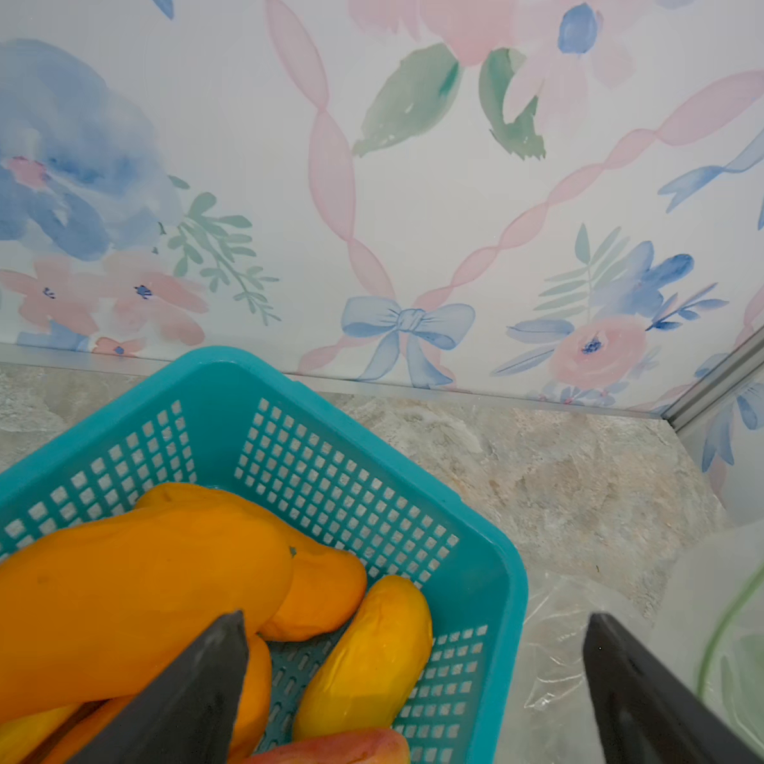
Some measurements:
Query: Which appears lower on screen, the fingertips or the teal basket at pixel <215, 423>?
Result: the fingertips
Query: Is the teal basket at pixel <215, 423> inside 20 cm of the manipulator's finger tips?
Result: nope
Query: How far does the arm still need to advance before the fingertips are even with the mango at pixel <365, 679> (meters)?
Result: 0.091 m
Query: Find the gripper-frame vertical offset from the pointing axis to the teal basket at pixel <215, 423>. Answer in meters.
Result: down: 0.072 m
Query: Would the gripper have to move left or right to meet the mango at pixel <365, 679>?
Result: left
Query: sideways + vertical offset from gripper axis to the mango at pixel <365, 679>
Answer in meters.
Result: left: 0.031 m, down: 0.170 m
